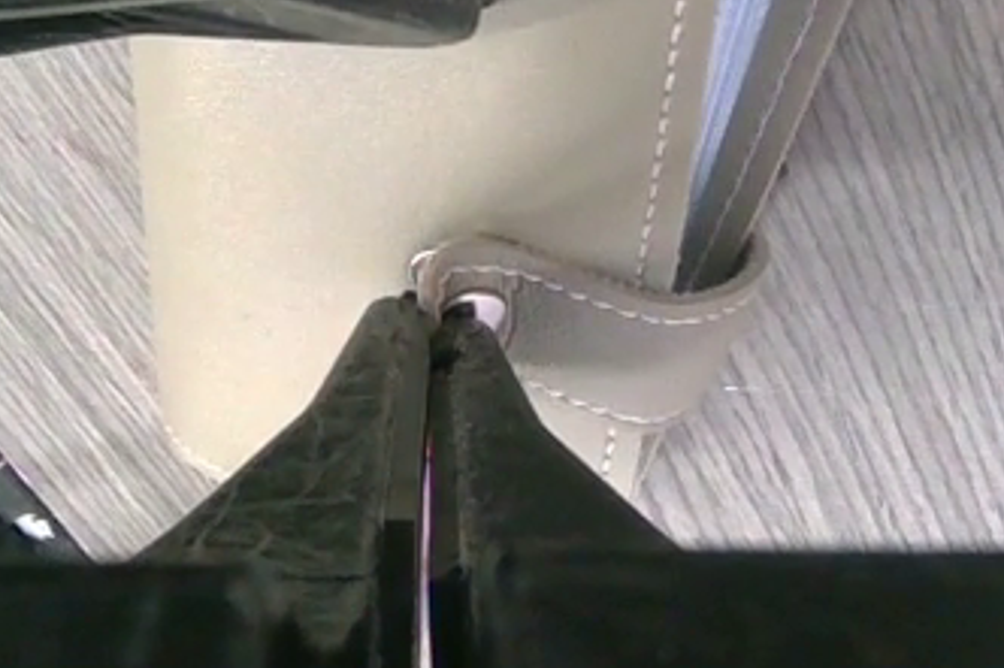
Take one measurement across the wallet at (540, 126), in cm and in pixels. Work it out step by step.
Physical size ≈ 7.6 cm
Endpoints: (137, 102), (789, 141)
Size in pixels = √((789 - 137)² + (141 - 102)²) = 653 px
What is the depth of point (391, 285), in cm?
15.3
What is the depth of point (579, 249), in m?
0.141
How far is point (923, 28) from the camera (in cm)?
14.2
